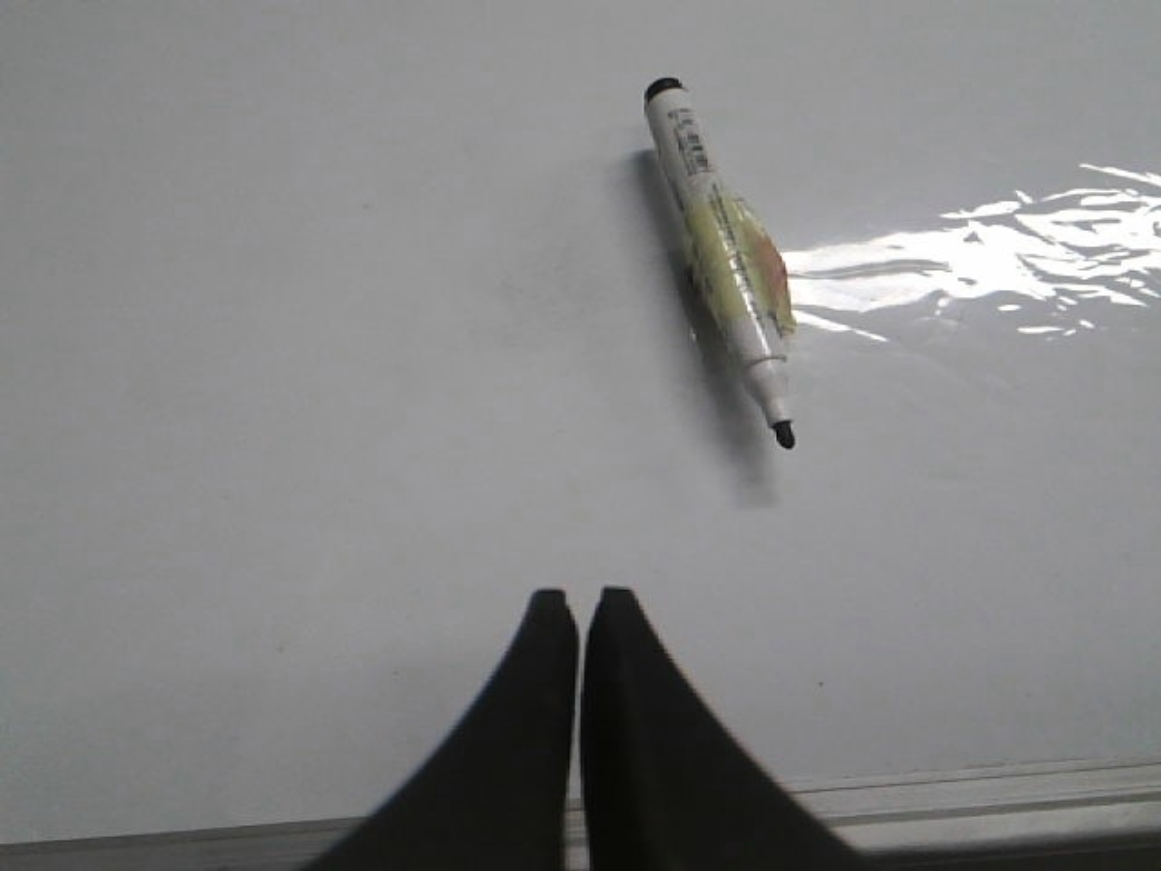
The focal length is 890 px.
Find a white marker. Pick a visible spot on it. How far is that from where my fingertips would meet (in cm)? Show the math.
Where the fingertips would meet: pixel (578, 653), depth: about 11.6 cm
White marker: pixel (722, 253), depth: about 26.9 cm
Forward = object depth - fingertip depth = 26.9 - 11.6 = 15.3 cm
Right of the fingertips: about 4.3 cm
Down from the fingertips: about -7.7 cm
Total distance = sqrt(forward^2 + right^2 + down^2) = sqrt(15.3^2 + 4.3^2 + (-7.7)^2) = 17.7 cm
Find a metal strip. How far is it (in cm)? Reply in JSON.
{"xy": [1016, 792], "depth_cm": 23.3}
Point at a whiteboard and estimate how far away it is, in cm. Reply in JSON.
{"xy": [273, 362], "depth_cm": 29.6}
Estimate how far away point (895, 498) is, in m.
0.265
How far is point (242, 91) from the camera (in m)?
0.340
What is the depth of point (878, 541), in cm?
26.0
